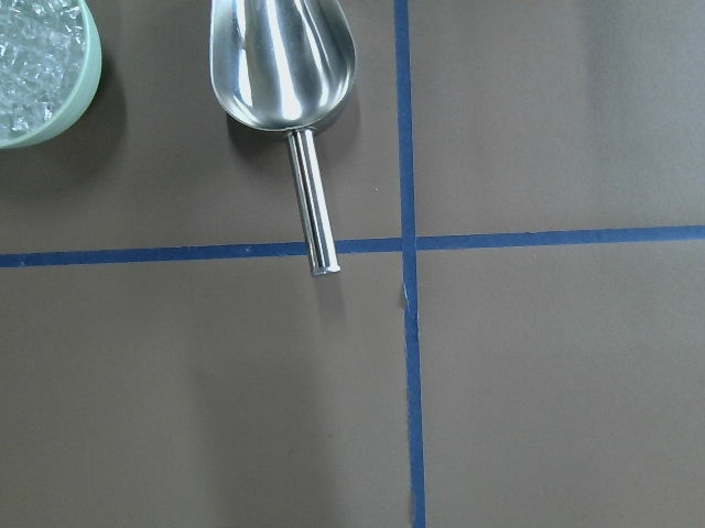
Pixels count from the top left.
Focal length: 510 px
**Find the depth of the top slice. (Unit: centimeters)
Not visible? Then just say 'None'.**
None

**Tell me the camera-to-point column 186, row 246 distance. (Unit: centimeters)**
37.5 cm from the camera.

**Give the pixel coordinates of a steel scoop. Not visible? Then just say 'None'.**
column 285, row 55

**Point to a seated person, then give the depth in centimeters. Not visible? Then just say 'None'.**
None

